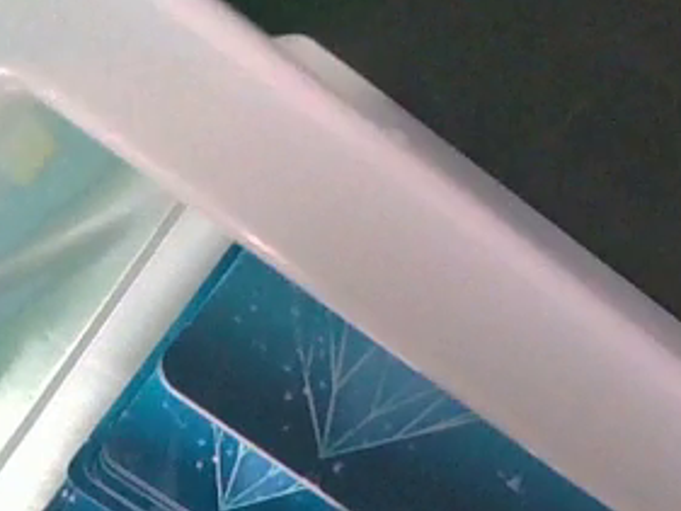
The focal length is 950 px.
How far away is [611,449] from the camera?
2.81 inches

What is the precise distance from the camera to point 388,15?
127mm

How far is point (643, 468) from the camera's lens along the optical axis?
0.07m

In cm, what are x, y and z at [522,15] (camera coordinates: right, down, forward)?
(2.4, -3.2, 12.4)

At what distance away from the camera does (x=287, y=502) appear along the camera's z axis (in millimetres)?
109

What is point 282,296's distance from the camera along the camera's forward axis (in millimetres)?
102

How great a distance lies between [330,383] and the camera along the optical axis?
10.4 cm

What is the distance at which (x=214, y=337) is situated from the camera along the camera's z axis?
0.345ft

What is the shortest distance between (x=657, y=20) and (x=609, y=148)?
18mm

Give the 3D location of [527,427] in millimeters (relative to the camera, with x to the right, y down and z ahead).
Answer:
(15, 13, 73)

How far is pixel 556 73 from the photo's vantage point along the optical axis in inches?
4.93

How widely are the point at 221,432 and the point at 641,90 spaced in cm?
6.9

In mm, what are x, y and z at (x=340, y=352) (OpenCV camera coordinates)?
(0, 10, 103)

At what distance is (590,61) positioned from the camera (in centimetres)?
12.4
